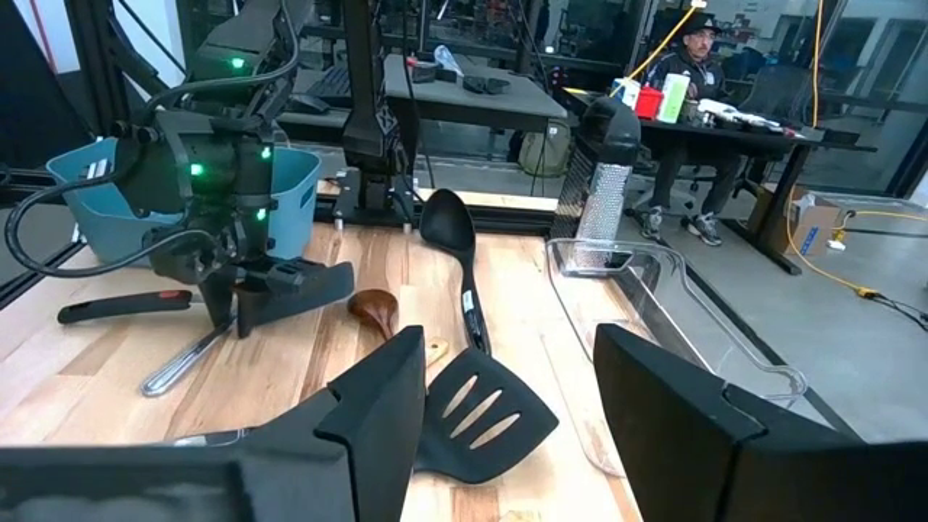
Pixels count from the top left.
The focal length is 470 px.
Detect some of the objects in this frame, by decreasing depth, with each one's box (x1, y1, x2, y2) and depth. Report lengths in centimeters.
black office chair: [732, 64, 812, 197]; 347.7 cm
cardboard box: [748, 184, 841, 257]; 334.7 cm
red container: [635, 87, 664, 120]; 248.3 cm
black spoon: [419, 188, 492, 355]; 71.5 cm
clear plastic container: [544, 239, 808, 477]; 66.6 cm
metal box grater: [551, 138, 632, 265]; 66.0 cm
wooden spoon: [348, 289, 448, 367]; 54.5 cm
metal utensil: [141, 315, 236, 397]; 42.2 cm
black slotted spatula: [413, 348, 558, 484]; 39.5 cm

